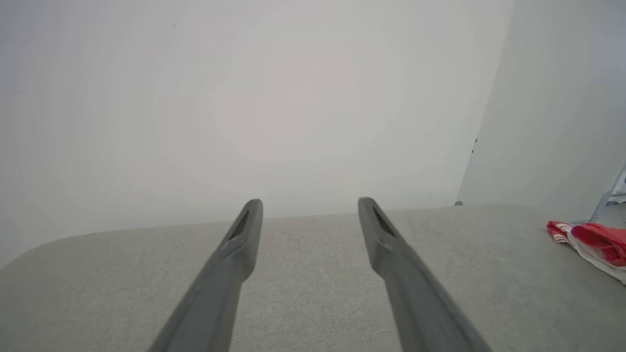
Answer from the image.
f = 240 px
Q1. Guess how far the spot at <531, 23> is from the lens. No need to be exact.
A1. about 0.62 meters

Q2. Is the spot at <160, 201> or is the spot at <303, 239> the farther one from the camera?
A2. the spot at <160, 201>

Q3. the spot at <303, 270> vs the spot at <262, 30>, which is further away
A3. the spot at <262, 30>

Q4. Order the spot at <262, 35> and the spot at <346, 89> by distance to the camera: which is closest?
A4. the spot at <262, 35>

